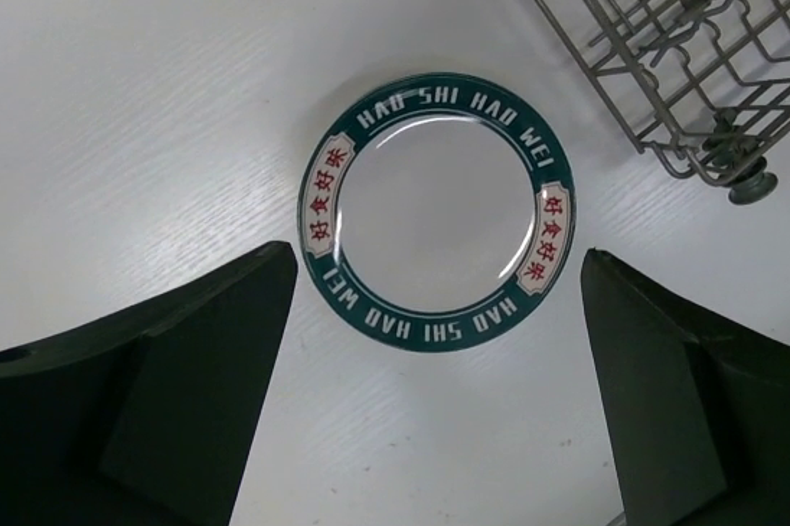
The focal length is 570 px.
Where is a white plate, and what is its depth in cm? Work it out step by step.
Position in the image: (438, 198)
Opposite edges: (436, 74), (436, 350)
Size in pixels = 350 - 74 = 276 px
True size: about 17.9 cm
Distance = focal length * true size / size in pixels = 570 * 17.9 / 276 = 37.0 cm
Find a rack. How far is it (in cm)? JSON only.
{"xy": [718, 2], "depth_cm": 40.0}
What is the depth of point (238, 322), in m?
0.114
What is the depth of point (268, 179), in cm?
35.9
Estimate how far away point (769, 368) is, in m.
0.071
